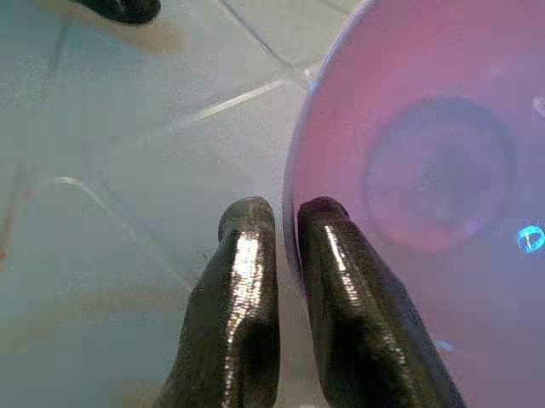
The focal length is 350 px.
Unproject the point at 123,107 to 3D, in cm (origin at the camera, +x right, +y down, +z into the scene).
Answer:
(-5.3, -3.3, 12.5)

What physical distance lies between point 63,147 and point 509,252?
16.8cm

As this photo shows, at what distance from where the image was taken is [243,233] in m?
0.07

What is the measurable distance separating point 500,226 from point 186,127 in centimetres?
13.0

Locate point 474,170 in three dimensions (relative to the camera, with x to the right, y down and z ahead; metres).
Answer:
(0.079, -0.011, 0.133)

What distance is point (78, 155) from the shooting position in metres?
0.11

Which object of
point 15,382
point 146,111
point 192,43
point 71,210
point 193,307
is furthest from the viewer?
point 192,43

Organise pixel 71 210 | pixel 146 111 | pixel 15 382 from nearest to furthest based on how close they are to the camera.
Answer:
pixel 15 382 < pixel 71 210 < pixel 146 111

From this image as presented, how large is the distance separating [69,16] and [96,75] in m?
0.03

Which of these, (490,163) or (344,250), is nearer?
(344,250)

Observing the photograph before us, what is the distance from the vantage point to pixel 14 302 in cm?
9.0

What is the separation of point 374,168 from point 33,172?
4.43 inches

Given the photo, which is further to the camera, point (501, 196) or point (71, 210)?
point (501, 196)

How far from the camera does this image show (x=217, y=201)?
0.12 meters

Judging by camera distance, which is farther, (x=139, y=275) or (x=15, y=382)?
(x=139, y=275)

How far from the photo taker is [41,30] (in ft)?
0.40

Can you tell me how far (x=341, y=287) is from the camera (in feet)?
0.21

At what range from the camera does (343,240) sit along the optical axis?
0.07 meters

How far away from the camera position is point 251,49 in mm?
164

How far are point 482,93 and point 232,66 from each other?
0.10m

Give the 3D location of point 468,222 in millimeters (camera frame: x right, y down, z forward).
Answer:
(78, 9, 136)

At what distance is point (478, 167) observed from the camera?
0.13 meters

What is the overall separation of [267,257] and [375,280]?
0.82 inches
